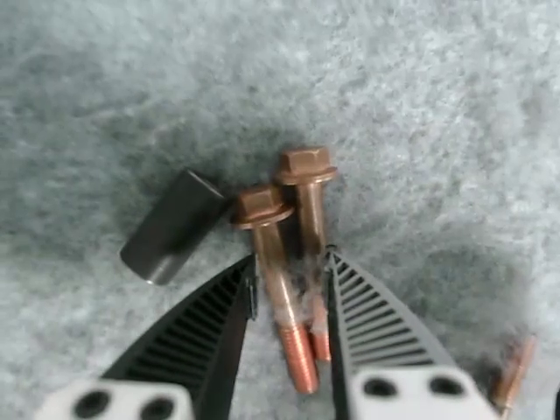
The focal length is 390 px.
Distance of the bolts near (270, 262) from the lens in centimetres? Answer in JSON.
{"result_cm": 12.5}
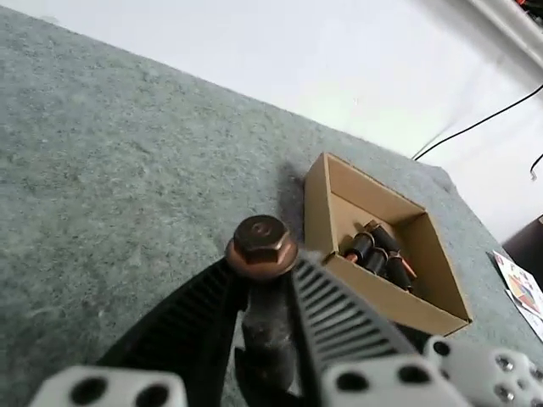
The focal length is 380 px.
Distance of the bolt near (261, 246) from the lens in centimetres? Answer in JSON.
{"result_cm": 11.0}
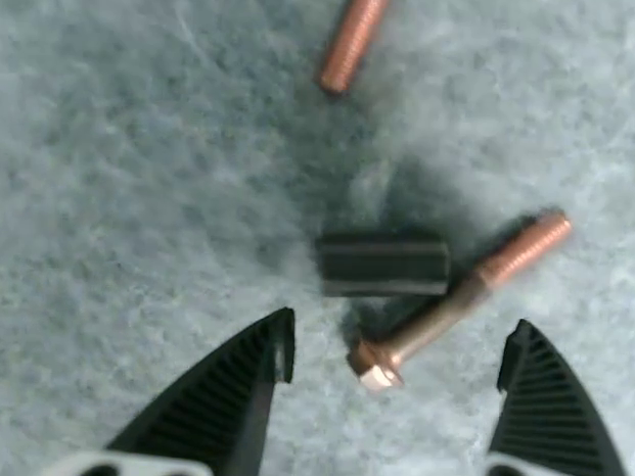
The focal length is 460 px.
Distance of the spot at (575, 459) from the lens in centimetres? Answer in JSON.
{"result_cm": 7.6}
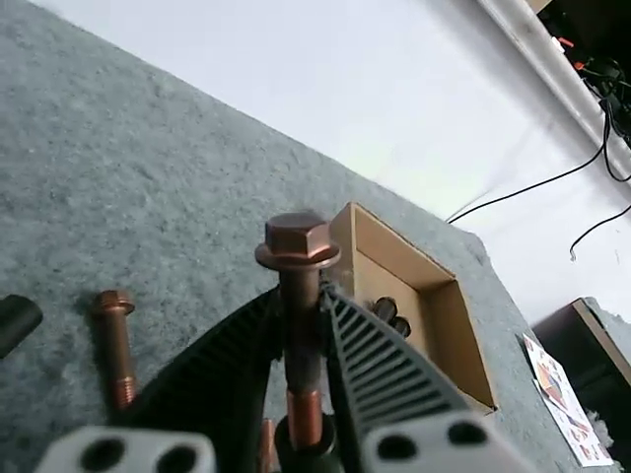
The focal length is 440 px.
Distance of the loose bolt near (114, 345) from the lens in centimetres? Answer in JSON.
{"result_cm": 19.9}
